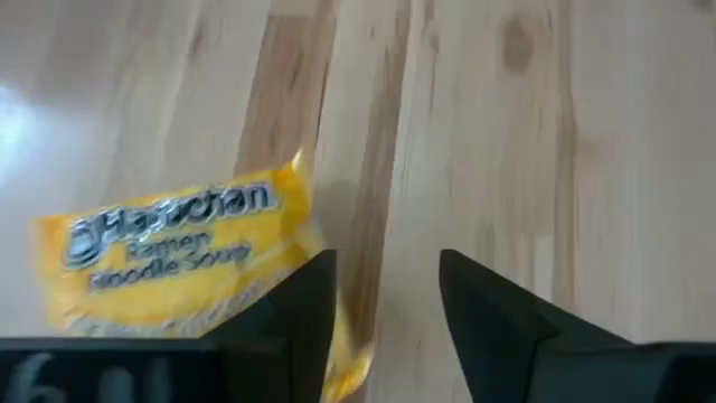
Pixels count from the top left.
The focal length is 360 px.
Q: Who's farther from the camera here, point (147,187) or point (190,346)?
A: point (147,187)
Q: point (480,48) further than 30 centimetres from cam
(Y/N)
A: N
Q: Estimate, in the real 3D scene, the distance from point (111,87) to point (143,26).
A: about 4.4 centimetres
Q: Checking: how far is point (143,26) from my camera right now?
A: about 22.4 centimetres
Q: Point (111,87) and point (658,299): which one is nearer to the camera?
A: point (658,299)
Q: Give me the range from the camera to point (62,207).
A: about 20.3 centimetres
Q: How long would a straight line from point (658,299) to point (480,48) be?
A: about 16.3 centimetres
